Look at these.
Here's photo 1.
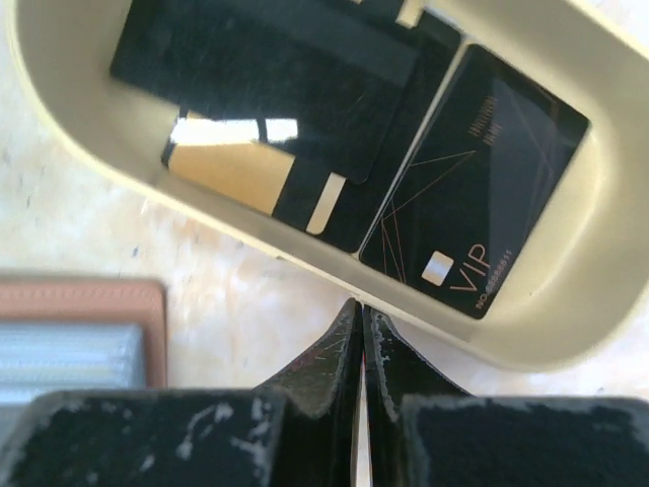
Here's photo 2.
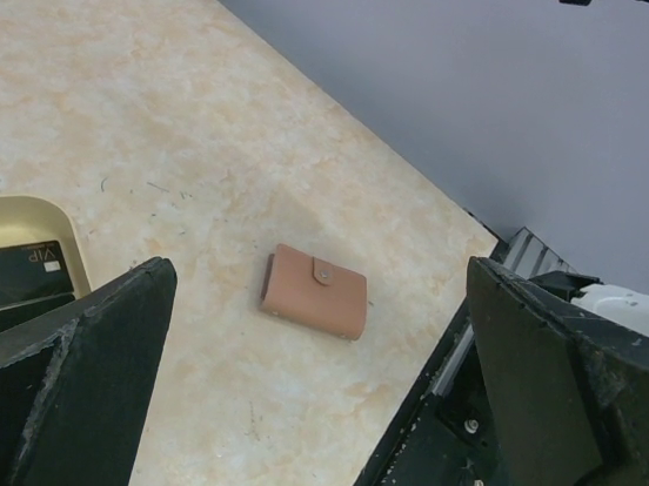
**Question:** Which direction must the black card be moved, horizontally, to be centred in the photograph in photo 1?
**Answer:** Left.

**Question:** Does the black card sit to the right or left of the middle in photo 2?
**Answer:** Left.

